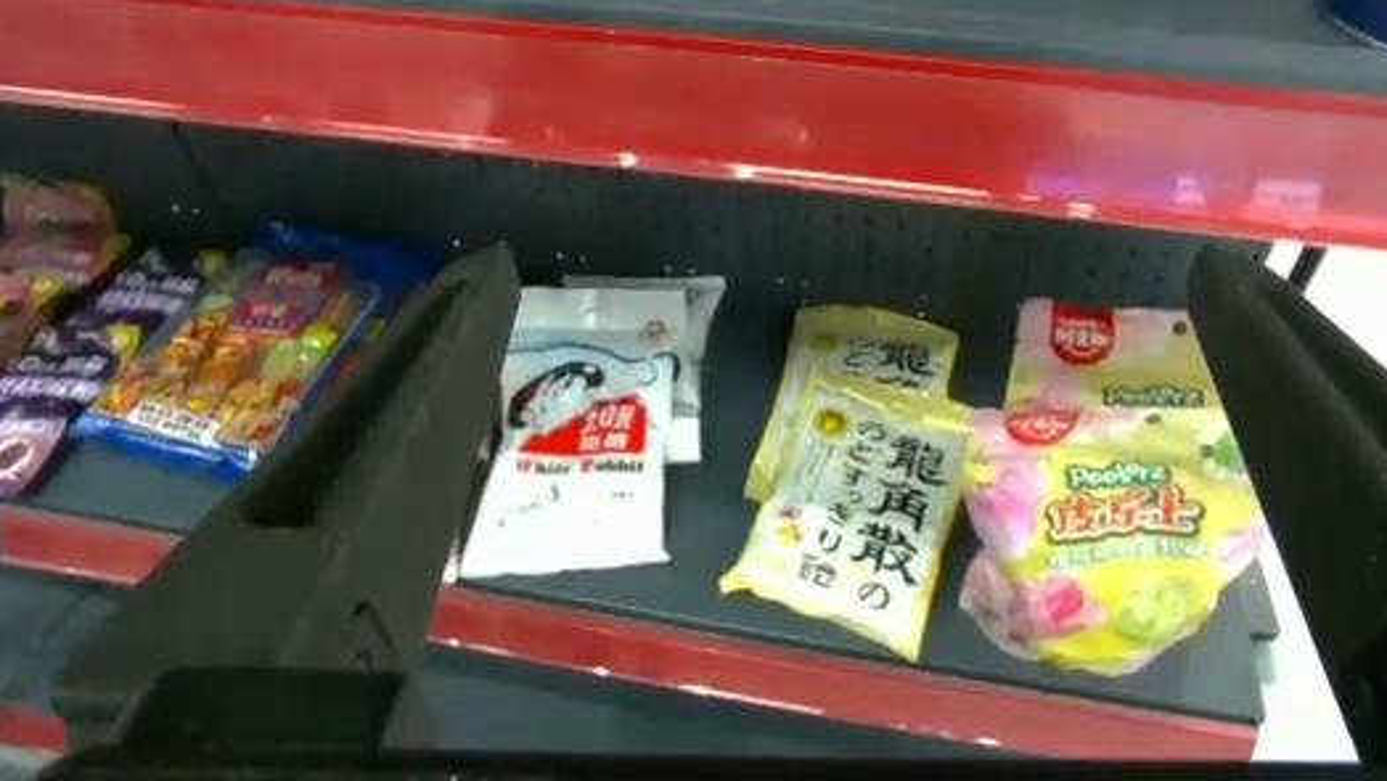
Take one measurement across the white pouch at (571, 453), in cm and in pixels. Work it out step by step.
Actual span: about 21.1 cm
Edge pixels: (562, 570), (584, 290)
Apparent span = sqrt((584 - 562)^2 + (570 - 290)^2) = 281 px
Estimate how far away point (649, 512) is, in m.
0.590
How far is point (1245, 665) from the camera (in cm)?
55.0
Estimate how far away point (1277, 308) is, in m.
0.108
